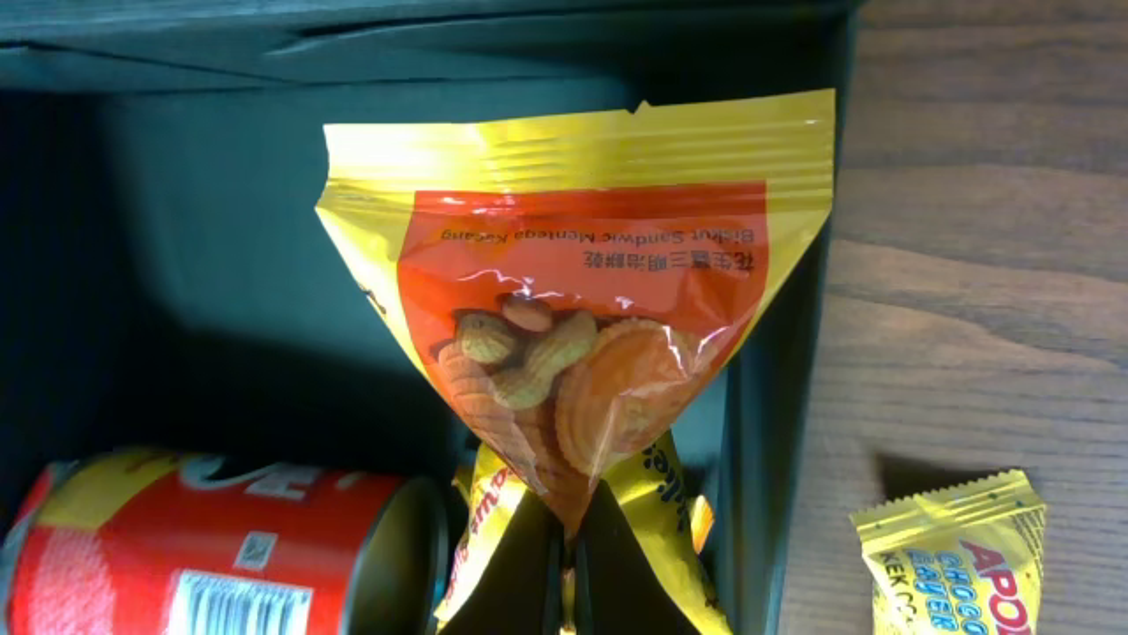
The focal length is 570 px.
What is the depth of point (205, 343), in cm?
19.3
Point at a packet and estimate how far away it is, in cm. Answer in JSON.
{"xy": [949, 538], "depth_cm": 15.1}
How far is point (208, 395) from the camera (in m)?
0.200
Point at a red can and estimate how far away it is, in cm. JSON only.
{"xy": [170, 544], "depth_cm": 14.7}
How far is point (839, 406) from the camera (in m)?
0.165
